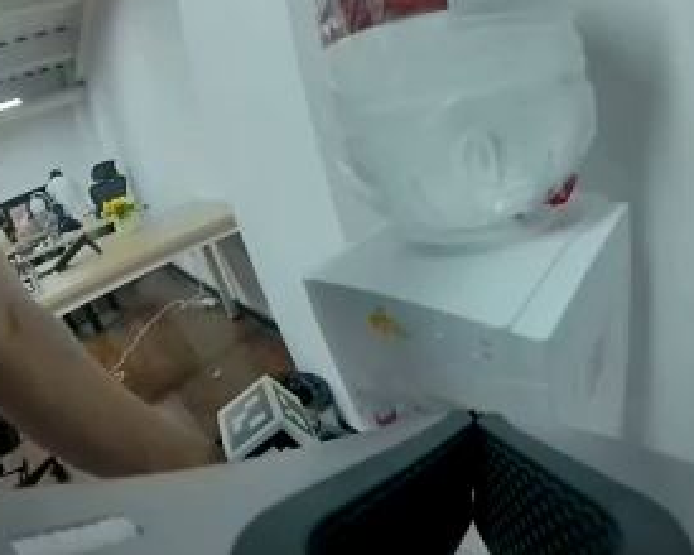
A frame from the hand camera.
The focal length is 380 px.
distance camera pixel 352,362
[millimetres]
411 millimetres
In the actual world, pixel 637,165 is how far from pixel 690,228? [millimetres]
125 millimetres
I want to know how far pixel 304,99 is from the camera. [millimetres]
626 millimetres
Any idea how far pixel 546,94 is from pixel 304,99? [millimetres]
478 millimetres
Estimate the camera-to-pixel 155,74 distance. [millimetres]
1778 millimetres
